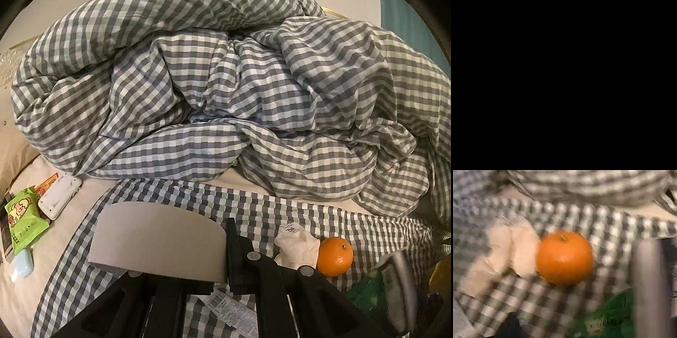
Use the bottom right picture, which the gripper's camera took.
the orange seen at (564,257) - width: 5.4 cm
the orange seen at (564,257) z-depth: 19.5 cm
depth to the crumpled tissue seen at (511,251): 20.7 cm
